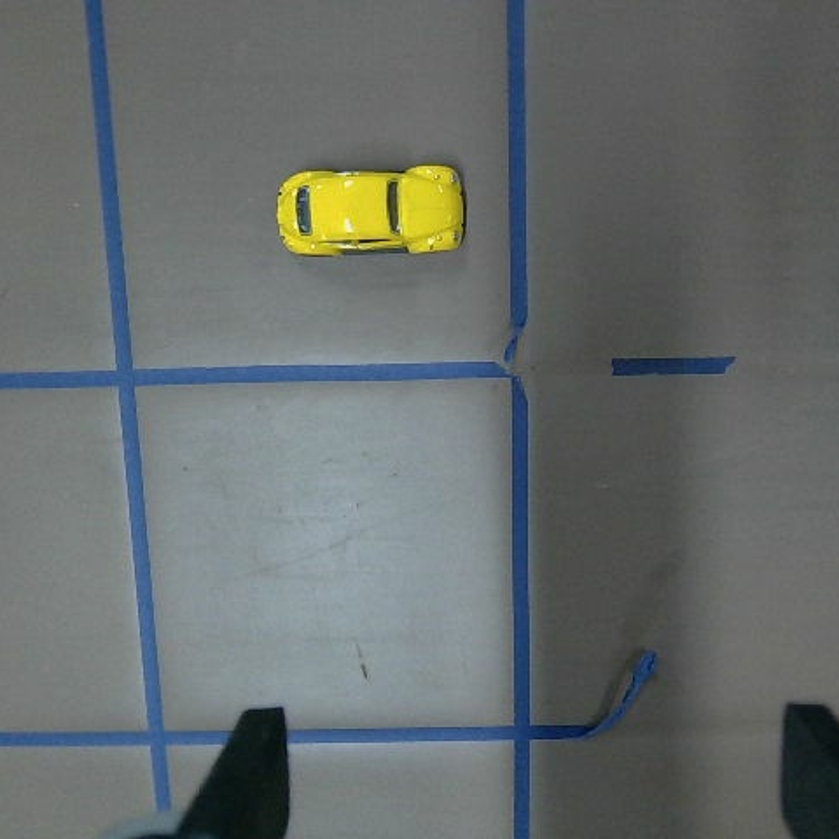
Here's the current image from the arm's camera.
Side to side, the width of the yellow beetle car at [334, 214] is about 42 mm.
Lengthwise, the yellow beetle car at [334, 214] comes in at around 105 mm.
